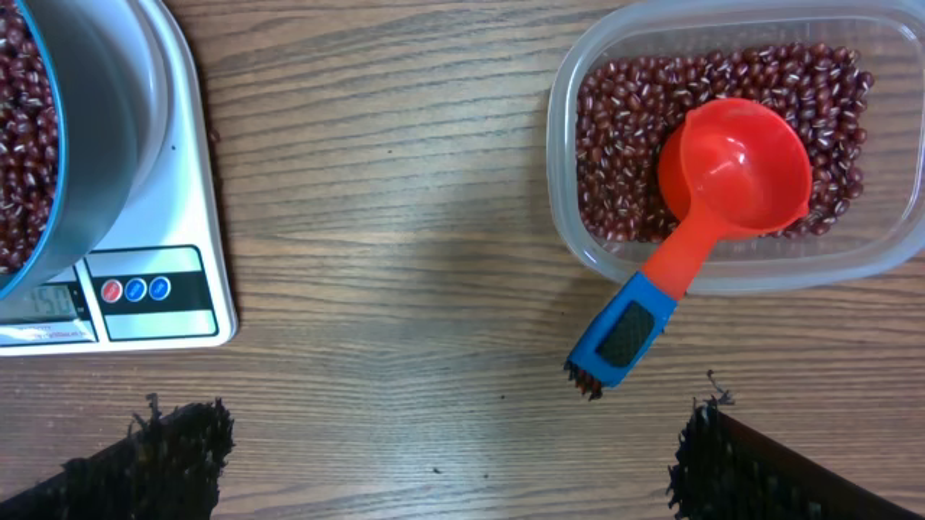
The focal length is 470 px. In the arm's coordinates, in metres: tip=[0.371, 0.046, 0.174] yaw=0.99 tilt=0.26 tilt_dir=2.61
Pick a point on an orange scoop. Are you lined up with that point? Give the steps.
Orange scoop: at (733, 153)
Going straight down, the gripper lands at: (464, 264)
Offset right in the picture ~ 0.129 m
Offset up in the picture ~ 0.063 m
Picture right, in the arm's axes = (cos(yaw), sin(yaw)) = (cos(0.99), sin(0.99)) = (0.549, 0.836)
Picture up, in the arm's axes = (-sin(yaw), cos(yaw)) = (-0.836, 0.549)
Move = offset right * picture right + offset up * picture up = 0.129 * (0.549, 0.836) + 0.063 * (-0.836, 0.549) = (0.018, 0.142) m
Goal = tip + move = (0.371, 0.046) + (0.018, 0.142) = (0.389, 0.188) m
Distance to move = sqrt(0.018**2 + 0.142**2) = 0.143 m
Lined up (within 0.02 m)? 0.143 >= 0.02, so no
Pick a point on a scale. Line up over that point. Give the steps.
Scale: at (139, 298)
Going straight down, the gripper lands at: (464, 264)
Offset right in the picture ~ -0.185 m
Offset up in the picture ~ -0.019 m
Picture right, in the arm's axes = (cos(yaw), sin(yaw)) = (cos(0.99), sin(0.99)) = (0.549, 0.836)
Picture up, in the arm's axes = (-sin(yaw), cos(yaw)) = (-0.836, 0.549)
Move = offset right * picture right + offset up * picture up = -0.185 * (0.549, 0.836) + (-0.019) * (-0.836, 0.549) = (-0.086, -0.165) m
Goal = tip + move = (0.371, 0.046) + (-0.086, -0.165) = (0.285, -0.119) m
Distance to move = sqrt((-0.086)**2 + (-0.165)**2) = 0.186 m
Lined up before moving (within 0.02 m)? 0.186 >= 0.02, so no
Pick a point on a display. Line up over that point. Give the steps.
Display: at (46, 305)
Going straight down, the gripper lands at: (464, 264)
Offset right in the picture ~ -0.240 m
Offset up in the picture ~ -0.024 m
Picture right, in the arm's axes = (cos(yaw), sin(yaw)) = (cos(0.99), sin(0.99)) = (0.549, 0.836)
Picture up, in the arm's axes = (-sin(yaw), cos(yaw)) = (-0.836, 0.549)
Move = offset right * picture right + offset up * picture up = -0.240 * (0.549, 0.836) + (-0.024) * (-0.836, 0.549) = (-0.112, -0.214) m
Goal = tip + move = (0.371, 0.046) + (-0.112, -0.214) = (0.259, -0.168) m
Distance to move = sqrt((-0.112)**2 + (-0.214)**2) = 0.242 m
Lined up before moving (within 0.02 m)? 0.242 >= 0.02, so no
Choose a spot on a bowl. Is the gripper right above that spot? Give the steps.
Bowl: at (875, 239)
Going straight down, the gripper lands at: (464, 264)
Offset right in the picture ~ 0.182 m
Offset up in the picture ~ 0.025 m
Picture right, in the arm's axes = (cos(yaw), sin(yaw)) = (cos(0.99), sin(0.99)) = (0.549, 0.836)
Picture up, in the arm's axes = (-sin(yaw), cos(yaw)) = (-0.836, 0.549)
Move = offset right * picture right + offset up * picture up = 0.182 * (0.549, 0.836) + 0.025 * (-0.836, 0.549) = (0.079, 0.166) m
Goal = tip + move = (0.371, 0.046) + (0.079, 0.166) = (0.450, 0.212) m
Distance to move = sqrt(0.079**2 + 0.166**2) = 0.184 m
Lined up (within 0.02 m)? 0.184 >= 0.02, so no
